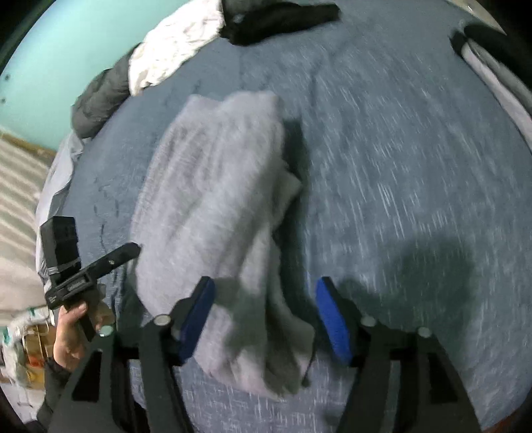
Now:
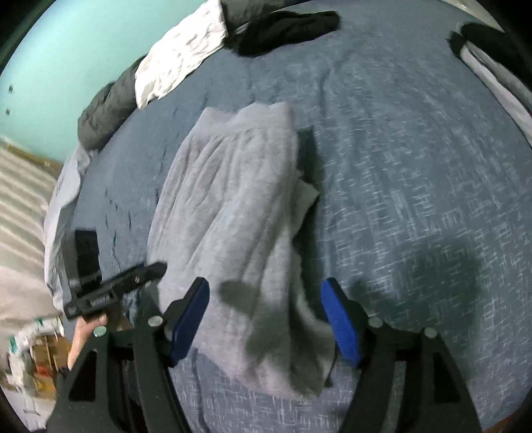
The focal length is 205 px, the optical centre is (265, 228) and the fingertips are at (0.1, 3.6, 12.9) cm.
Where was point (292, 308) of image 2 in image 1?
[268, 303]
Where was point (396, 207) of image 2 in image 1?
[383, 202]
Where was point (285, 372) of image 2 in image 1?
[260, 369]
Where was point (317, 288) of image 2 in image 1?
[297, 282]
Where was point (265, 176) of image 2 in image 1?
[248, 166]
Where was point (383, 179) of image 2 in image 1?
[371, 173]
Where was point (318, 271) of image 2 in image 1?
[297, 265]
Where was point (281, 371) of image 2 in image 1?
[256, 368]
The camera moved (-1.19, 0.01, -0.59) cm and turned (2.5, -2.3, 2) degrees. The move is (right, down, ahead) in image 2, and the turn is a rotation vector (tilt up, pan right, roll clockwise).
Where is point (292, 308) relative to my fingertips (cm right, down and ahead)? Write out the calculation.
Match in image 1: (268, 303)
Lens distortion: too large to triangulate
Estimated depth ≈ 16.4 cm
Right of the camera ≈ 2.3 cm
Down from the camera ≈ 6.8 cm
From the fingertips = (right, down, depth) - fingertips = (2.3, 6.8, 16.4) - (0.1, 3.6, 12.9) = (2.2, 3.2, 3.5) cm
Between the fingers? no
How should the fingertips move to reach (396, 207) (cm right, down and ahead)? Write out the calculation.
Match in image 1: (383, 202)
Lens distortion: too large to triangulate
Estimated depth ≈ 16.9 cm
Right of the camera ≈ 12.8 cm
Down from the camera ≈ -2.1 cm
From the fingertips = (right, down, depth) - fingertips = (12.8, -2.1, 16.9) - (0.1, 3.6, 12.9) = (12.7, -5.7, 4.0) cm
Between the fingers? no
